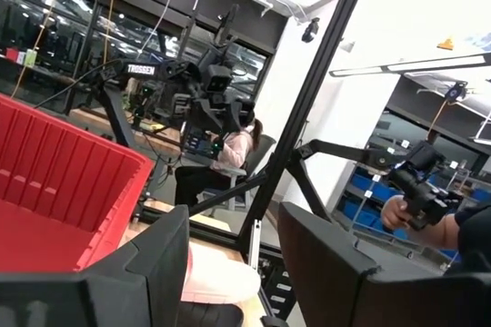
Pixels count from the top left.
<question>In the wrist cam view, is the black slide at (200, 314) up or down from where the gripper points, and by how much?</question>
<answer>33.5 cm down.</answer>
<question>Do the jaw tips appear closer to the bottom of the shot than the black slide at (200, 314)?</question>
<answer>No.</answer>
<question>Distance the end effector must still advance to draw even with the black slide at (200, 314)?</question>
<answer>Roughly 27.1 cm.</answer>
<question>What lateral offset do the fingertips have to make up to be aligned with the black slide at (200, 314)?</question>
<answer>2.6 cm to the left.</answer>
